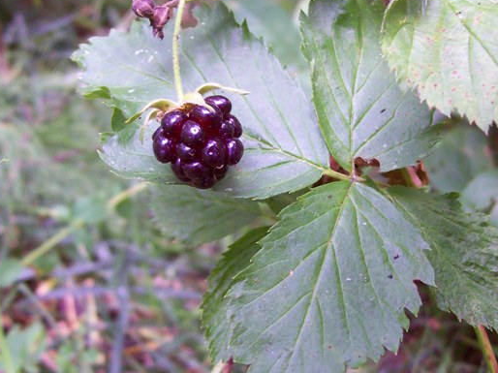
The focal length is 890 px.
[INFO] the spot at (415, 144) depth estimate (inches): 6.6
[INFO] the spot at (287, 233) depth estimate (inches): 6.3
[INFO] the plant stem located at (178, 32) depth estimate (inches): 6.4
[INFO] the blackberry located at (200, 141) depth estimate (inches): 6.0
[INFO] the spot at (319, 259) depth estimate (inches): 6.3
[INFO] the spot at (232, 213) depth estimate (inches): 7.7
